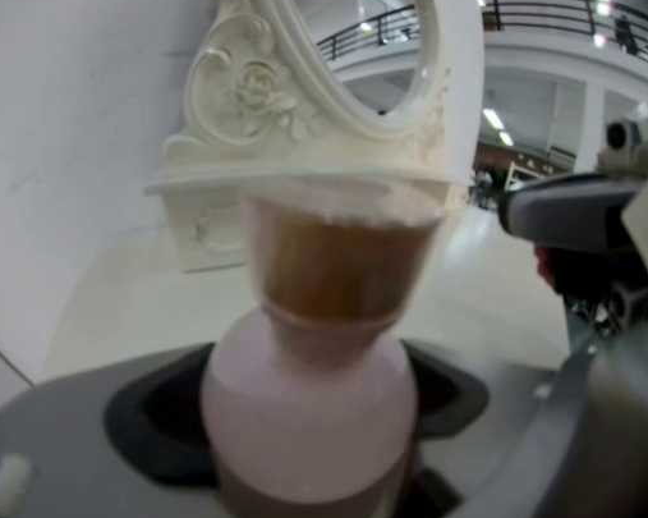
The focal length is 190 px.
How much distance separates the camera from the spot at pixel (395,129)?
0.352 meters

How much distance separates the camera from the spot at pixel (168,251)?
0.183 meters

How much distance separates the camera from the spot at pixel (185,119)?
0.159 meters

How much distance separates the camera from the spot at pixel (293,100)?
0.221 meters

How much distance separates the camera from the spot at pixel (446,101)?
0.419 meters

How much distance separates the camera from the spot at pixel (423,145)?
0.452 meters

